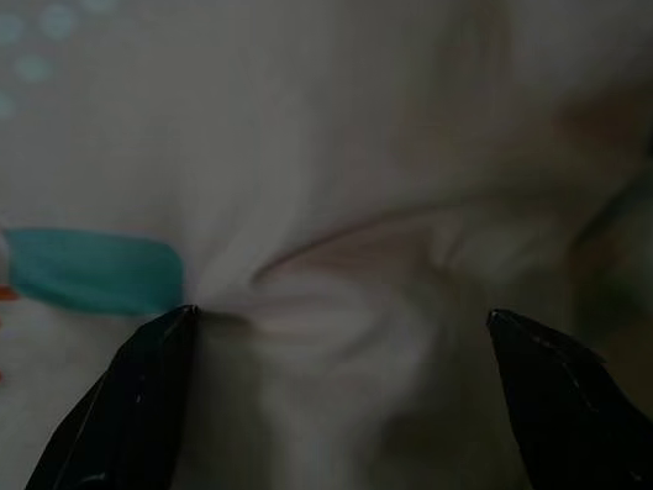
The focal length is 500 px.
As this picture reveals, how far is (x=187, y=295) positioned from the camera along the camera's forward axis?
0.108 m

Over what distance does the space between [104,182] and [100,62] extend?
0.86 inches

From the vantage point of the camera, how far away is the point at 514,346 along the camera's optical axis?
99 millimetres

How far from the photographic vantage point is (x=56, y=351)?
0.100 m

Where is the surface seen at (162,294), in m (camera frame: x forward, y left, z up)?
(0.109, 0.037, -0.011)

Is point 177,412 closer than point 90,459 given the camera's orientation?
No

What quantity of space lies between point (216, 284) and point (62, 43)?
55 millimetres

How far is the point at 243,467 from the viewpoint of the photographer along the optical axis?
104 mm

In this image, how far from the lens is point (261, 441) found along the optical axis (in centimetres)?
10.5

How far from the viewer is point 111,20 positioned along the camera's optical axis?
0.290 ft

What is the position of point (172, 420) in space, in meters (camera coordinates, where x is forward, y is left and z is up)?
(0.098, 0.031, -0.035)

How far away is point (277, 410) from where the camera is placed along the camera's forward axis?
10.7 cm

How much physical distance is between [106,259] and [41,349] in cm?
2.4

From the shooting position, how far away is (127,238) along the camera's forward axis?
97 millimetres

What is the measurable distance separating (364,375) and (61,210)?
71 mm

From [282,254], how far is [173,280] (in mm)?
26

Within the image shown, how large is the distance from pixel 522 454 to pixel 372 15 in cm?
8.4

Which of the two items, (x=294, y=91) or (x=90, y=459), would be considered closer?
(x=90, y=459)

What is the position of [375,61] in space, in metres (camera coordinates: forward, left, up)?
(0.087, -0.008, 0.032)

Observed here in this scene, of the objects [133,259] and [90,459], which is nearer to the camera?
[90,459]

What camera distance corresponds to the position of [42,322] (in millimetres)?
100
